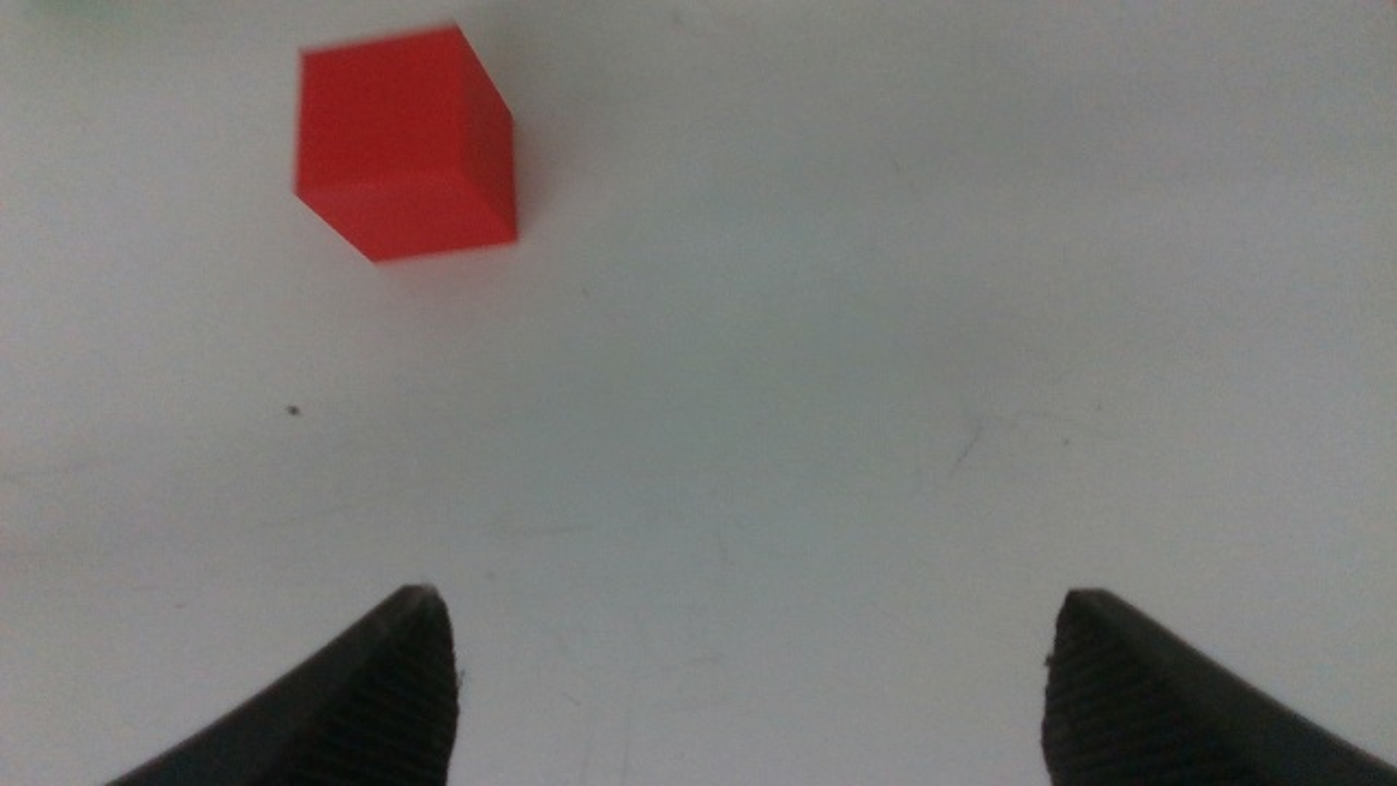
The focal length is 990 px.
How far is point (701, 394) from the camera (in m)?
0.310
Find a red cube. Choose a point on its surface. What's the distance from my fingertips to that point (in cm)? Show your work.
Where the fingertips would meet: at (753, 654), depth ≈ 11.9 cm
Red cube: at (404, 140), depth ≈ 28.8 cm
Ahead = object depth - fingertip depth = 28.8 - 11.9 = 16.9 cm
Right of the fingertips ≈ -9.2 cm
Down from the fingertips ≈ -10.4 cm
Total distance = √(ahead² + right² + down²) = √(16.9² + (-9.2)² + (-10.4)²) = 21.9 cm
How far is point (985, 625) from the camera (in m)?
0.281
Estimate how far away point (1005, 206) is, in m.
0.313
